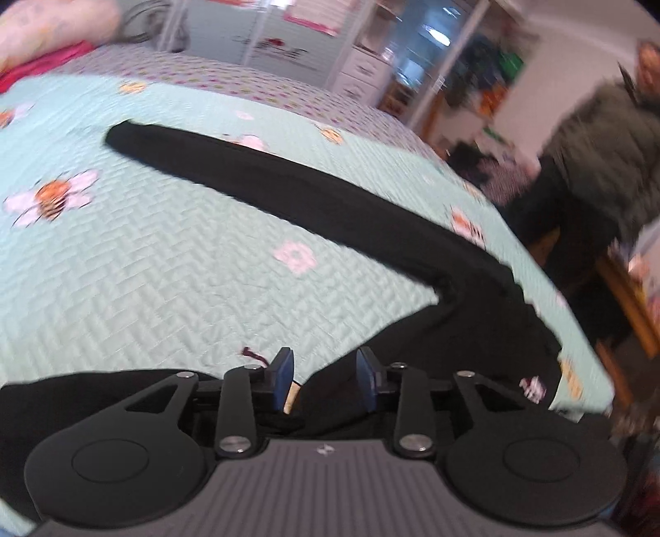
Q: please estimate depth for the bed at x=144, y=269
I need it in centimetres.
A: 26
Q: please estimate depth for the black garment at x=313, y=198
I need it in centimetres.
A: 46
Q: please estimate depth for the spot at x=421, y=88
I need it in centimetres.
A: 229
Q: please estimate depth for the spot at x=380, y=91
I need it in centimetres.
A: 209
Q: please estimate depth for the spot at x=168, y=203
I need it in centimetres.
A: 33
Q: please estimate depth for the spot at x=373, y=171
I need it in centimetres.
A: 70
